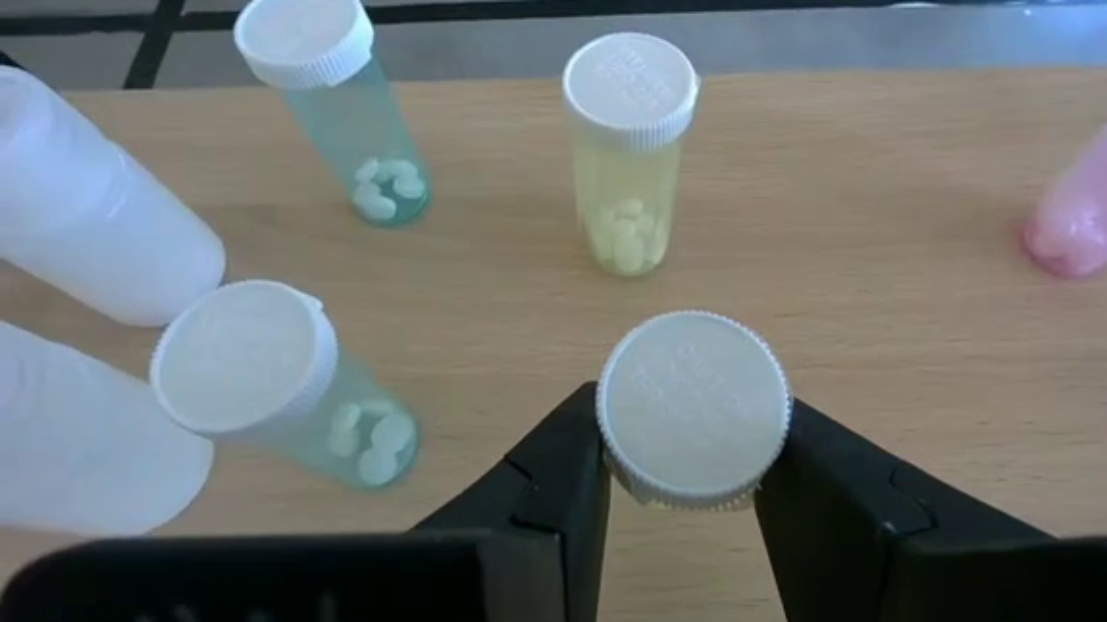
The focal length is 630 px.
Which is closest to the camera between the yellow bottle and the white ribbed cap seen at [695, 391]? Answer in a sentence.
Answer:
Of the yellow bottle and the white ribbed cap seen at [695, 391], the shallower in depth is the white ribbed cap.
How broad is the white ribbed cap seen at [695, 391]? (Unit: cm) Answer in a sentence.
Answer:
Width-wise, the white ribbed cap seen at [695, 391] comes in at 2.7 cm.
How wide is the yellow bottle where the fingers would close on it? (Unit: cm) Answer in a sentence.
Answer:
In reality, the yellow bottle is 2.3 cm wide.
